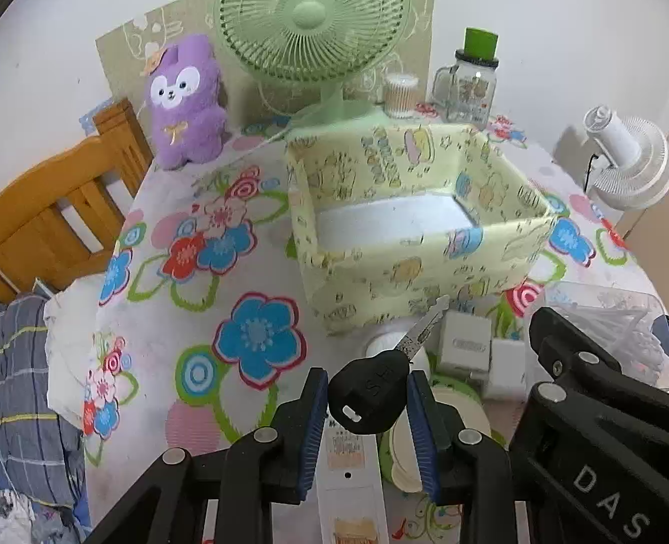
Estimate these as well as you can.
Looking through the camera, the spot at 438,175 is about thirty-two centimetres away.
Straight-line distance, the spot at 533,433 to the key @ 378,388: seven centimetres.
Looking at the spot at 525,457 and the key @ 378,388, the camera sits closer to the spot at 525,457.
The spot at 382,78 lies at a distance from the spot at 438,175 of about thirty-two centimetres.
The spot at 191,438 has a depth from the camera of twenty-one centimetres.
For the spot at 296,459 versus the spot at 382,78, closer to the camera is the spot at 296,459.
The camera is separated from the spot at 537,93 by fifty-four centimetres.
